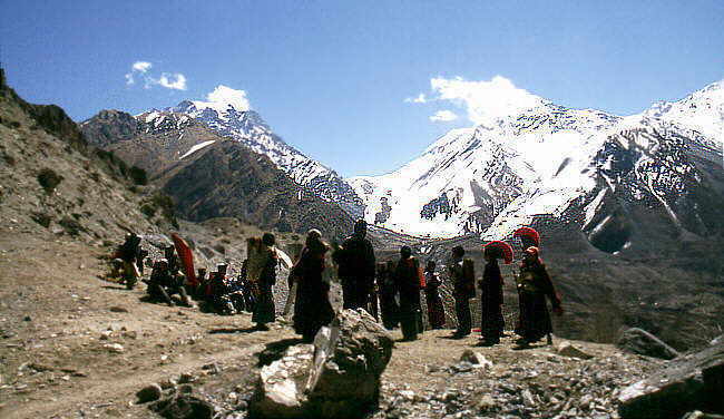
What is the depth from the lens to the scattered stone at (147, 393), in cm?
582.8
